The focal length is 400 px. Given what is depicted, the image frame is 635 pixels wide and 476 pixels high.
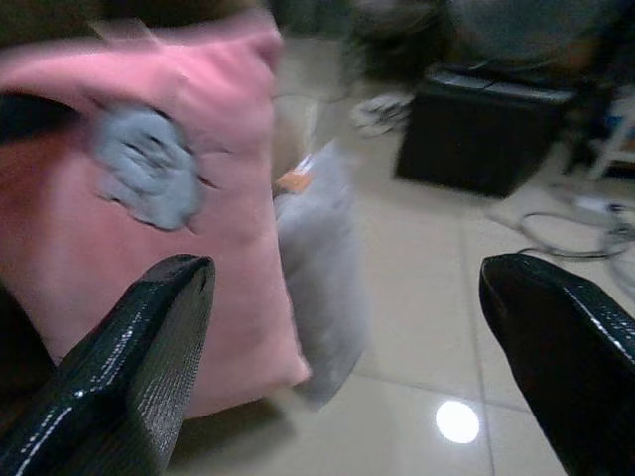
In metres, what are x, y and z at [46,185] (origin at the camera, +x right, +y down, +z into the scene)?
(-0.204, -0.037, 0.304)

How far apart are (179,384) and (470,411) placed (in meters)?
0.753

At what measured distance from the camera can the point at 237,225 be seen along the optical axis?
0.352 meters

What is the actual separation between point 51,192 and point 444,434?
0.660m

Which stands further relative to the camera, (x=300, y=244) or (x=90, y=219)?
(x=300, y=244)

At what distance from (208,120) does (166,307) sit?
0.262 m

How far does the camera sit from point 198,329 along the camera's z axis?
9.3 centimetres

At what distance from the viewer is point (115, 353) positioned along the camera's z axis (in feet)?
0.199

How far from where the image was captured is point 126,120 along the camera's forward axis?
29.0 centimetres

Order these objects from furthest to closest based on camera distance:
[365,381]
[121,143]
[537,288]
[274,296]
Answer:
[365,381] > [274,296] > [121,143] > [537,288]

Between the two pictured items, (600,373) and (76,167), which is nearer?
(600,373)

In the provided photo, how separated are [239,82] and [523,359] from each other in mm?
295

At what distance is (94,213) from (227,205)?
10.3 centimetres

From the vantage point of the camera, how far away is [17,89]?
263 mm

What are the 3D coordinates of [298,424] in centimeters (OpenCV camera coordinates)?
(-3.0, 30.8, 65.7)

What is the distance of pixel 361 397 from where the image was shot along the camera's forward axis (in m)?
0.710

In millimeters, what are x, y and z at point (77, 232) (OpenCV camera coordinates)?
(-190, -2, 321)

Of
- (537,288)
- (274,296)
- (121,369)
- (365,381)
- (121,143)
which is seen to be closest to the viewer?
(121,369)

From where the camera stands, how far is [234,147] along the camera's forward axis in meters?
0.325

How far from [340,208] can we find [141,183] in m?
0.321

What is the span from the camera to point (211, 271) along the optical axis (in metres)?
0.104

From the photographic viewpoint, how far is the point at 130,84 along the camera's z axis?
0.283m
